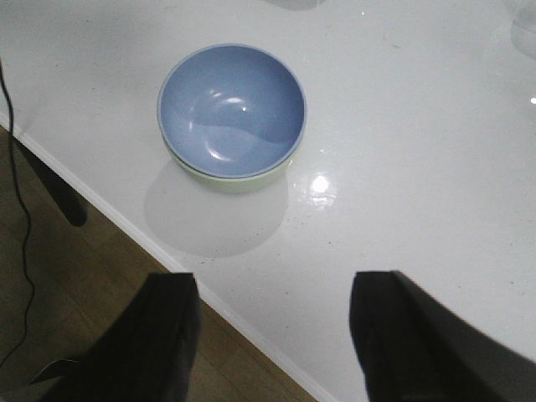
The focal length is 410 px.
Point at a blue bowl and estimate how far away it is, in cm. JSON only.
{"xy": [231, 104], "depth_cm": 43.4}
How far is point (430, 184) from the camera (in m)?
0.429
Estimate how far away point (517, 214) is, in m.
0.415
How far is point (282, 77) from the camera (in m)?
0.393
